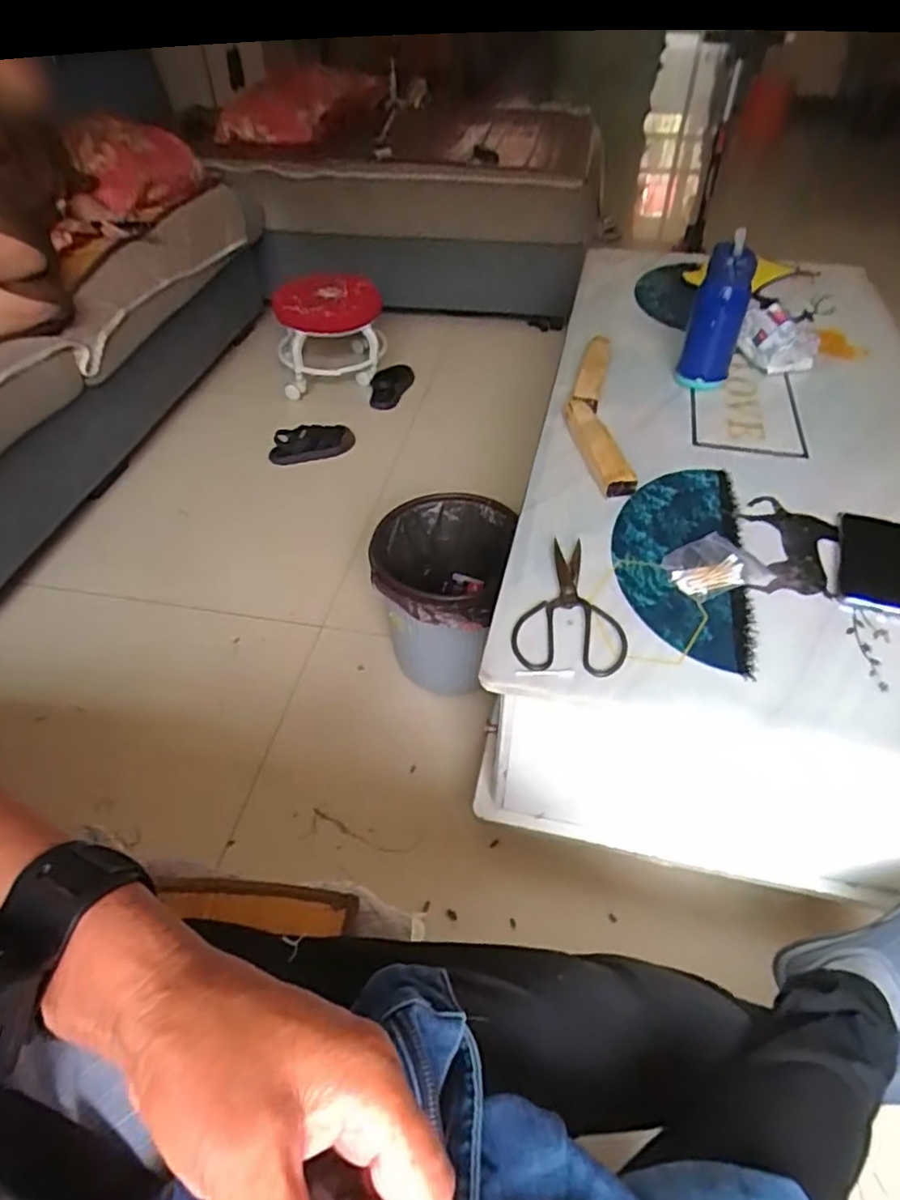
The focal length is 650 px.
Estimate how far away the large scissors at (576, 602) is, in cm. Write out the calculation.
Edges: (553, 540), (552, 665)
Physical span across the view ≈ 13.9 cm
Span in the image = sqrt((553 - 552)^2 + (665 - 540)^2) = 125 px
Depth = focal length * physical span / span in the image = 650 * 13.9 / 125 = 72.3 cm
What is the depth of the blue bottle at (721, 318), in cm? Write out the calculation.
Edges: (743, 227), (696, 389)
Physical span across the view ≈ 26.1 cm
Span in the image = sqrt((743 - 696)^2 + (389 - 227)^2) = 169 px
Depth = focal length * physical span / span in the image = 650 * 26.1 / 169 = 100.4 cm
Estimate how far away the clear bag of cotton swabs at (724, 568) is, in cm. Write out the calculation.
Edges: (670, 581), (766, 566)
Physical span across the view ≈ 11.2 cm
Span in the image = sqrt((766 - 670)^2 + (581 - 566)^2) = 97 px
Depth = focal length * physical span / span in the image = 650 * 11.2 / 97 = 75.1 cm
